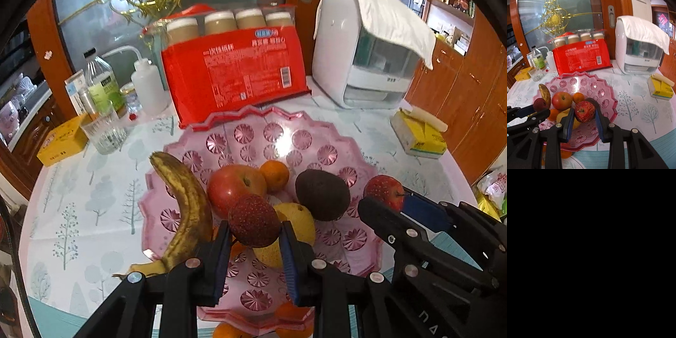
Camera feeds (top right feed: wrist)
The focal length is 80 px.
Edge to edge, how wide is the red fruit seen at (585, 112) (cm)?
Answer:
3.1 cm
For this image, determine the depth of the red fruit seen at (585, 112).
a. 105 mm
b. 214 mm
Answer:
a. 105 mm
